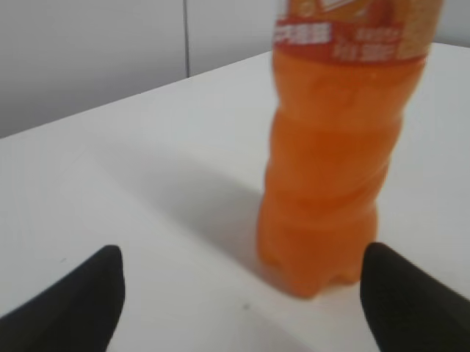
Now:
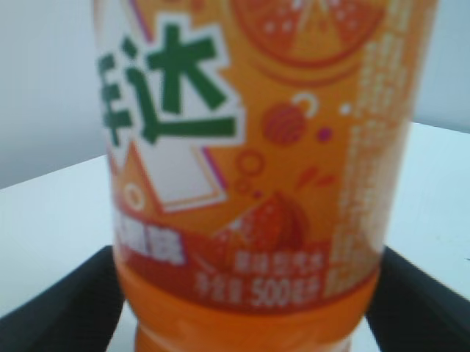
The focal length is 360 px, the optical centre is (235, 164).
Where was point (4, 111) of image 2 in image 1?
[98, 47]
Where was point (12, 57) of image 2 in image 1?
out of view
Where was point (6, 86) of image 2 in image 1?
[100, 25]
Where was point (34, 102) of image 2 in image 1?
[120, 39]
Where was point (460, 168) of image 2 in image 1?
out of view
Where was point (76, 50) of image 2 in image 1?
out of view
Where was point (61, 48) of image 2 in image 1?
out of view
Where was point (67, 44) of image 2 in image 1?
out of view
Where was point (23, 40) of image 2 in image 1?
out of view
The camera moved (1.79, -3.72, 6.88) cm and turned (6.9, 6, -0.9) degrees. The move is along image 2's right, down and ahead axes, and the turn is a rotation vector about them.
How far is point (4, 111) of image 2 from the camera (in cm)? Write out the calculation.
Same point in image 1: (98, 47)
Lens distortion: small
Without the rotation = (98, 47) rotated by (-6.9, -6, 0.9) degrees = (60, 87)
Shift in x = 60 - 4 = 56 px
Pixels from centre = 60 - 235 = -175 px
Depth = (focal length · move right - pixels from centre · move ahead) / shift = (360 · 1.79 - (-175) · 6.88) / 56 = (644.4 - (-1204)) / 56 = 1848.4 / 56 = 33.0 cm
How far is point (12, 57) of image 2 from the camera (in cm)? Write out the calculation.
Same point in image 1: out of view, so can't triangulate
Depth by eye ≈ 32.8 cm
